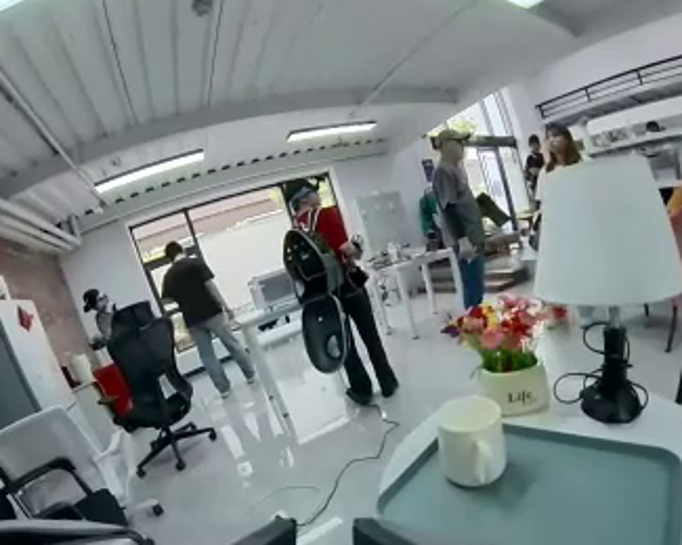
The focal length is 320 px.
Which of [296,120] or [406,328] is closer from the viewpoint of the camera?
[406,328]

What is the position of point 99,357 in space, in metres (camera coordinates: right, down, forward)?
(-3.466, 1.031, 3.711)

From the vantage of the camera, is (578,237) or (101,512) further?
(101,512)

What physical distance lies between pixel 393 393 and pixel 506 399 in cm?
167.8

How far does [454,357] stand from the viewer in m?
2.345

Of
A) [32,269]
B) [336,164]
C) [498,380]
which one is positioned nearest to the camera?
[498,380]

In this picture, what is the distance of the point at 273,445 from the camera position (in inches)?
67.87

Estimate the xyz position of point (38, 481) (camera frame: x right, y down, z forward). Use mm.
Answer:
(-1330, 808, 819)

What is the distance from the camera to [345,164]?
5.412 meters

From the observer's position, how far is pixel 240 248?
4727 millimetres

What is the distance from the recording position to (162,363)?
5.979 feet

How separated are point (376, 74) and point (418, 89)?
0.885 meters

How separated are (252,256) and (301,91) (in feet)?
7.807

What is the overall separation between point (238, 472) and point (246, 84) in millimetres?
3339

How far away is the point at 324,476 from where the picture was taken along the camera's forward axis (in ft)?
4.321

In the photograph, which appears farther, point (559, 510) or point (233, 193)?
point (233, 193)

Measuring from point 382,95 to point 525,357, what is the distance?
4160 mm

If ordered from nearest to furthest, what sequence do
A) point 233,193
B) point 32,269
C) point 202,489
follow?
1. point 202,489
2. point 32,269
3. point 233,193

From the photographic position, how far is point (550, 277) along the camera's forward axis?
0.399 m

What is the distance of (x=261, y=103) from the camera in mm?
3326

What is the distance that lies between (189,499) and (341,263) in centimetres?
161.1

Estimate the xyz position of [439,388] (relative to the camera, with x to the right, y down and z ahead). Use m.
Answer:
(0.658, 0.732, 1.926)

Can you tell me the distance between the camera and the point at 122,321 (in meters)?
1.685
